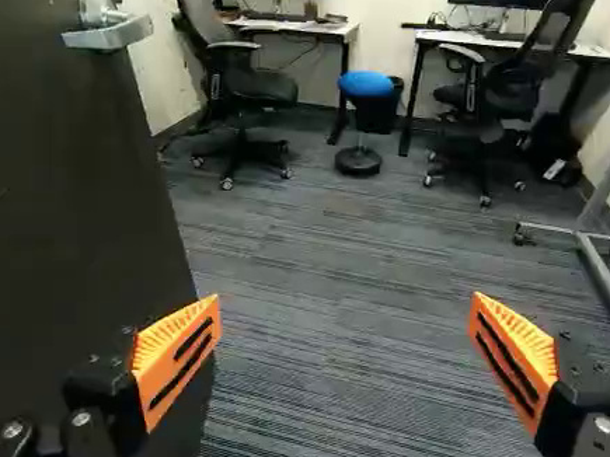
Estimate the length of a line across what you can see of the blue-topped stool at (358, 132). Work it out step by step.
True size ≈ 61.7 cm
Endpoints: (348, 174), (374, 71)
Size in the image = √((374 − 348)² + (174 − 71)²) = 106 px
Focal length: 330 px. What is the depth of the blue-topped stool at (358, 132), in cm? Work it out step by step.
Distance = focal length × true size / size in the image = 330 × 61.7 / 106 = 192.1 cm
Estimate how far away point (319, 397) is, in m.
1.050
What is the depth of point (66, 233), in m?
0.461
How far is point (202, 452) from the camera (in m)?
0.915
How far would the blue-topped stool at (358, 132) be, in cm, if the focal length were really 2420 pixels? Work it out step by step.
Distance = focal length × true size / size in the image = 2420 × 61.7 / 106 = 1408.6 cm
